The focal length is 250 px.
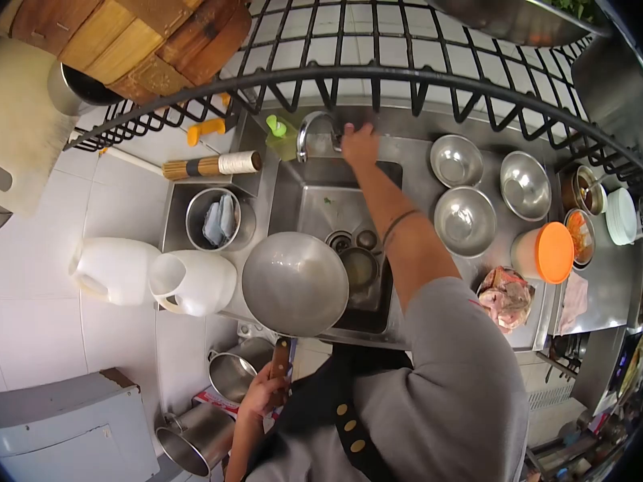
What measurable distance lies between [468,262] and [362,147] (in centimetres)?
40.4

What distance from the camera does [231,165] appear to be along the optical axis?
508 mm

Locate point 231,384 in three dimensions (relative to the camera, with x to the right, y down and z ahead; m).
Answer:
(-0.423, 0.696, 0.994)

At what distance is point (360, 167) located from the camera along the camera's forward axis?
1.585 ft

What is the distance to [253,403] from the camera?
41.3cm

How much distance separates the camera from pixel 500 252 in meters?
0.551

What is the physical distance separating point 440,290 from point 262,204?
548 millimetres

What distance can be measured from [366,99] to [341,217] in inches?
18.30

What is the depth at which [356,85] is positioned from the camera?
0.545 meters

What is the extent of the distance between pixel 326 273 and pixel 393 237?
31.5cm

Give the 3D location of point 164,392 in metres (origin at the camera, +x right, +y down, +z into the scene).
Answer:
(-0.622, 0.616, 0.706)

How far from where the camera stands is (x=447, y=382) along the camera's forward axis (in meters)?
0.160

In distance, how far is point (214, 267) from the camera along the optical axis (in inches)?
22.42

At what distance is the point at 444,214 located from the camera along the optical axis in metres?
0.570

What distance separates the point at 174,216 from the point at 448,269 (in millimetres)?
664

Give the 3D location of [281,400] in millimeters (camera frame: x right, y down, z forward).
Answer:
(-82, 346, 450)

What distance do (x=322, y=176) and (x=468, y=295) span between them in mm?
755

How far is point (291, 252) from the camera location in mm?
705
